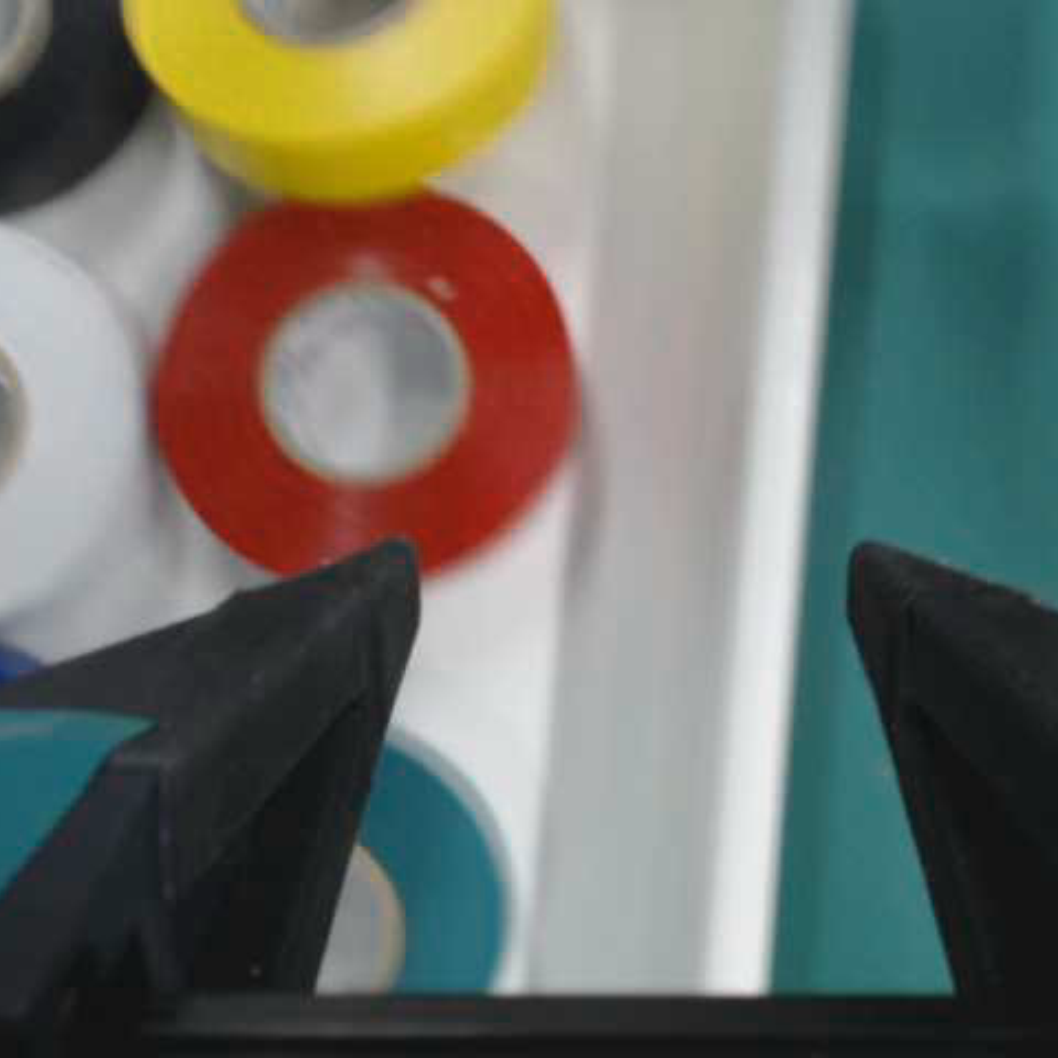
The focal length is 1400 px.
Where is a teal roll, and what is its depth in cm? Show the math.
Pixel: (433, 884)
Edge pixels: (387, 873), (494, 850)
Size in the image = sqrt((494 - 387)**2 + (873 - 850)**2) = 109 px
Physical size ~ 1.9 cm
Depth = focal length * physical size / size in the image = 1400 * 1.9 / 109 = 24.4 cm
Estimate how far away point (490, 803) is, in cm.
25.7
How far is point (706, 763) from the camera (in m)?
0.22
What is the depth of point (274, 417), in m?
0.25
